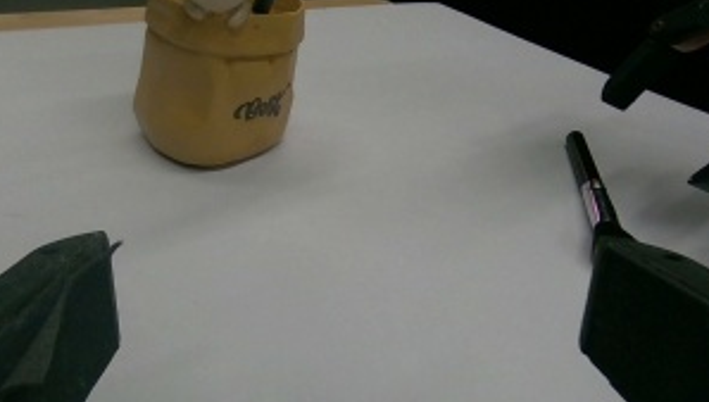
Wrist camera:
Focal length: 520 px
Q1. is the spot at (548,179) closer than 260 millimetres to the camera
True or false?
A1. false

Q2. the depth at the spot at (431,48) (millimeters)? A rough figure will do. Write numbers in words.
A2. five hundred nineteen millimetres

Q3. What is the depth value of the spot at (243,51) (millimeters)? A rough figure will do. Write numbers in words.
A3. two hundred thirty-five millimetres

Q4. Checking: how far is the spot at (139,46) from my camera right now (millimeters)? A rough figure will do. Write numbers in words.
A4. three hundred seventy-three millimetres

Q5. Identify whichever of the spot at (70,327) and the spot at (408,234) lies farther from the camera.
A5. the spot at (408,234)

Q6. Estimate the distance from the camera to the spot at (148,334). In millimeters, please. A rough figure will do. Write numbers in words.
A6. one hundred seventy-one millimetres

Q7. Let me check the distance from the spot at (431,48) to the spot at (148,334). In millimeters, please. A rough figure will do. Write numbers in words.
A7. four hundred twenty-three millimetres

